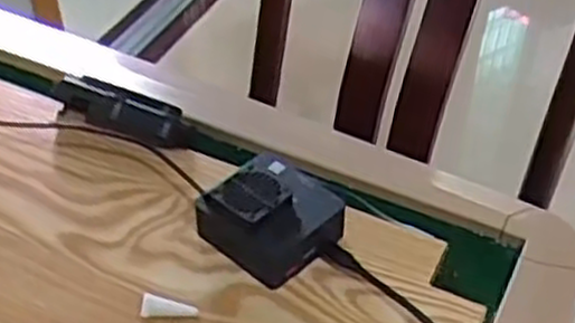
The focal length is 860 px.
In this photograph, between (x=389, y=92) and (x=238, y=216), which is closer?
(x=238, y=216)

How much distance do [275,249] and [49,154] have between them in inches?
7.96

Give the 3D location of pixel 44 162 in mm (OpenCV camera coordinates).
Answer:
(-176, 1, 650)

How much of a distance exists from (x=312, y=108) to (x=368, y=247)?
1.58m

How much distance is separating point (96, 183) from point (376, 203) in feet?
0.66

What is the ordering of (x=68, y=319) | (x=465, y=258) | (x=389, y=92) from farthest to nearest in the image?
(x=389, y=92) > (x=465, y=258) > (x=68, y=319)

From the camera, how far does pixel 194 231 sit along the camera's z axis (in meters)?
0.60

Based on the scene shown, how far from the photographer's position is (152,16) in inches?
89.79

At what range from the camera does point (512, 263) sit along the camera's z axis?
60.8 centimetres

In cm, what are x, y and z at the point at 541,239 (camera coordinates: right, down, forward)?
(18.4, 5.6, 60.6)

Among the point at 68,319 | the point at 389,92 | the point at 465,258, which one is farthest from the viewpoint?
the point at 389,92

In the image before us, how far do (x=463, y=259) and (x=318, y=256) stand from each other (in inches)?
4.47

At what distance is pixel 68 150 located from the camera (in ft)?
2.16

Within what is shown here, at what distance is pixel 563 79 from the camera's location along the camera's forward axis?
2.03 meters

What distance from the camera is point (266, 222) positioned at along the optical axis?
1.812 feet

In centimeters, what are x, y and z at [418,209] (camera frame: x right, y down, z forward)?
(9.8, 3.6, 63.5)

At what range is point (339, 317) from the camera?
21.66 inches

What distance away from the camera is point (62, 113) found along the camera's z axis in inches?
26.76

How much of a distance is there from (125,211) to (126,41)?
68.79 inches

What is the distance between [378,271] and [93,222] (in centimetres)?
19.9

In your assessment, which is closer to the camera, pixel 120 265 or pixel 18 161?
pixel 120 265

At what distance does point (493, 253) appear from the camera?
613 mm
